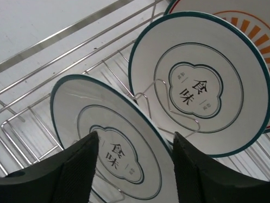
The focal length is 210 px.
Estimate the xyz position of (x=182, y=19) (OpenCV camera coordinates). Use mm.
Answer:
(50, -85, 223)

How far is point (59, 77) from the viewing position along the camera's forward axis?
0.326 meters

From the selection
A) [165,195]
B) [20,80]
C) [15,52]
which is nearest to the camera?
[165,195]

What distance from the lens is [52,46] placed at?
1.112 feet

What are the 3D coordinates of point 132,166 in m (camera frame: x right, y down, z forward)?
(-0.003, 0.064, 0.208)

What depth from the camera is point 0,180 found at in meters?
0.066

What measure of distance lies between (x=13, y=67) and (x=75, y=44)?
0.315ft

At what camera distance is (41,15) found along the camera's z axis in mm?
350

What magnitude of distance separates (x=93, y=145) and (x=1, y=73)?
25.1cm

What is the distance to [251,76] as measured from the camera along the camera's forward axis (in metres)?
0.198

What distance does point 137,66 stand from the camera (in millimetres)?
289

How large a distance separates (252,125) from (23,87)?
0.988 feet

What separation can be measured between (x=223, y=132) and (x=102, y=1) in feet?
0.978

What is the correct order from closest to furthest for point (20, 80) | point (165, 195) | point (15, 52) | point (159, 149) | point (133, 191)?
point (159, 149)
point (165, 195)
point (133, 191)
point (20, 80)
point (15, 52)

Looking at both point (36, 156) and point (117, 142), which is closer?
point (117, 142)

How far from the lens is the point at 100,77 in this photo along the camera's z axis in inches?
13.36

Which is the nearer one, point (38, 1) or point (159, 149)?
point (159, 149)

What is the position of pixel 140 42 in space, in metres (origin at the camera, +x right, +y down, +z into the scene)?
(0.007, -0.072, 0.267)

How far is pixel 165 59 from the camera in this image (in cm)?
27.0

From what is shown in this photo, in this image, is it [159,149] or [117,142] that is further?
[117,142]

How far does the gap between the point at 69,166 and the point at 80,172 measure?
0.017 meters

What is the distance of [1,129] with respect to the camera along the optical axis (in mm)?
288

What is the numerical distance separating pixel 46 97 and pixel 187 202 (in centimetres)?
27.0
